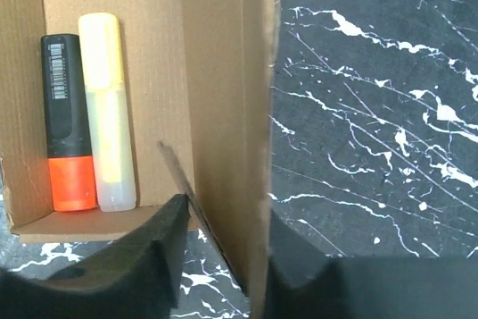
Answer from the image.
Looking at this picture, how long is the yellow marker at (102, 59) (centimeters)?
11.5 centimeters
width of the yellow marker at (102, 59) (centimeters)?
2.3 centimeters
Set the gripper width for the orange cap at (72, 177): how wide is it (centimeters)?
2.4 centimeters
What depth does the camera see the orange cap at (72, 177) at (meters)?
0.226 meters
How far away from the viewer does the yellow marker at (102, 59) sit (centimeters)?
22.4 centimeters
